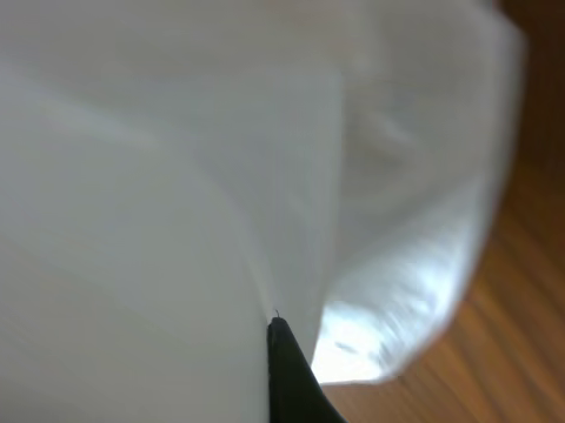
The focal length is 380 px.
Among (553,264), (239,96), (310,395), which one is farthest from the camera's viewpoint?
(239,96)

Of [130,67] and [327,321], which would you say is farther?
[130,67]

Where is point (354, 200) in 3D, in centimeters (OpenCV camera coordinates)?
(3.7, -0.6, 20.2)

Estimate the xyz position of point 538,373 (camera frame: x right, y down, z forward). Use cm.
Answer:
(11.6, 7.3, 17.8)

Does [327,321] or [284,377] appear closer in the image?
[284,377]

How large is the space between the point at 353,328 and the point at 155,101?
0.556 ft

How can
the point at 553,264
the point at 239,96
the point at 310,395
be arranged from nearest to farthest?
1. the point at 310,395
2. the point at 553,264
3. the point at 239,96

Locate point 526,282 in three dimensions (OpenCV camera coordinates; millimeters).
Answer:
(111, 33, 179)

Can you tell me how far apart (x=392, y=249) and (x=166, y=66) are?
0.166m

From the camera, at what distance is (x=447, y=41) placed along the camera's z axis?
0.611 feet

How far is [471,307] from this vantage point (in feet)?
0.608

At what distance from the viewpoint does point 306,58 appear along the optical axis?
20.6 cm

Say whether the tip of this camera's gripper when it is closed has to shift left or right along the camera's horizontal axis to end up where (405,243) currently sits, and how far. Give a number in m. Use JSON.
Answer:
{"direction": "right", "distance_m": 0.067}

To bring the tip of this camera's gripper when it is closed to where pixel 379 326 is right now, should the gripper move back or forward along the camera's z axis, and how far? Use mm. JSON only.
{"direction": "forward", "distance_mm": 102}

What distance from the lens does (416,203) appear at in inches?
7.66

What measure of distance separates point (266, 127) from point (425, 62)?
0.086m

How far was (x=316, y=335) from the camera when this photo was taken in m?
0.200

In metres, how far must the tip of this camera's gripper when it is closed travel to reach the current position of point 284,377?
0.030

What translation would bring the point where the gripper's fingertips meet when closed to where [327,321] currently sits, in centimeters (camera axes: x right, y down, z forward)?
(2.9, 2.3, 10.7)

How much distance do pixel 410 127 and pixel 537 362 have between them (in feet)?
0.405

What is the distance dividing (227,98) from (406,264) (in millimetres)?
132

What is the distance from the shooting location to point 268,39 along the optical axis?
0.210 metres

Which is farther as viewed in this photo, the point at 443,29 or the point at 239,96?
the point at 239,96

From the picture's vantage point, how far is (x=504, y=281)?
0.182m

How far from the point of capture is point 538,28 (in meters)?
0.177

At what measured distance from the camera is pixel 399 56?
0.193 meters

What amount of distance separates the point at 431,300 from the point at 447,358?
0.029 meters
